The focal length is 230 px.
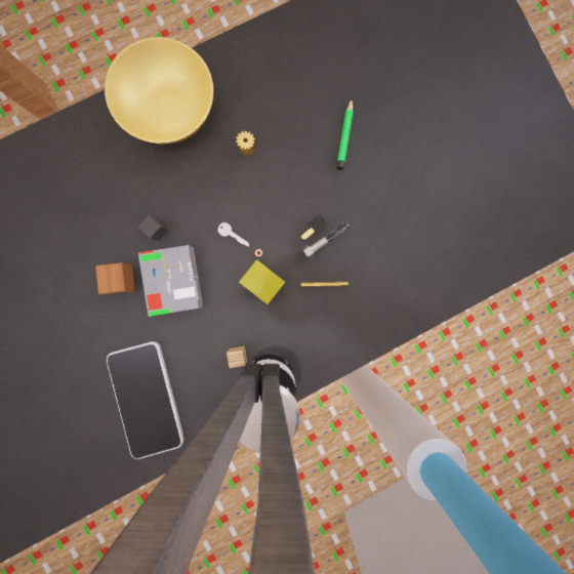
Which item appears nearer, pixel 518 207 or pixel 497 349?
pixel 518 207

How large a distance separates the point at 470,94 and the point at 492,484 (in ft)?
6.344

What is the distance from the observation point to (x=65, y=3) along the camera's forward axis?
1256 mm

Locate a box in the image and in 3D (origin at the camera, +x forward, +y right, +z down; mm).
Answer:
(170, 280), at (319, -164, -9)

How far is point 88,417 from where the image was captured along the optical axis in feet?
1.093

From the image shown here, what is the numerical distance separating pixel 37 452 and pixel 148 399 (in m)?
0.181

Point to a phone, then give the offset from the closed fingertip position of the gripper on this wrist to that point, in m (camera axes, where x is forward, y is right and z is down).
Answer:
(145, 400), offset (0.187, -0.190, 0.108)

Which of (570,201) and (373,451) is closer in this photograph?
(570,201)

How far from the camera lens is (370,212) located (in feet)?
1.146

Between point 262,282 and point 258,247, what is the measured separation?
0.059 meters

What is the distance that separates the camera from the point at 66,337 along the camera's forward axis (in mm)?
333

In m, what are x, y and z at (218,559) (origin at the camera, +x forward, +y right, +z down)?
(1.248, -0.376, 1.500)

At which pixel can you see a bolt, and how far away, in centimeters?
(323, 241), 33.1 centimeters

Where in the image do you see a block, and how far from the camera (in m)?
(261,282), 0.320 m

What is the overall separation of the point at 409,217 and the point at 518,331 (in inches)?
60.82

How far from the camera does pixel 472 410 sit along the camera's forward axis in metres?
1.301

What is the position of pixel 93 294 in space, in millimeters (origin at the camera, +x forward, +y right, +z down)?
(335, -286, 11)

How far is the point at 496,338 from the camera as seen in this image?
1.310 metres

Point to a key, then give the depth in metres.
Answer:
[229,232], 0.339 metres

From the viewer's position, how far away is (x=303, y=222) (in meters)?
0.346

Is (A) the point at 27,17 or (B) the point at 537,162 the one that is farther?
(A) the point at 27,17

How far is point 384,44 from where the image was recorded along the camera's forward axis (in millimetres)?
353
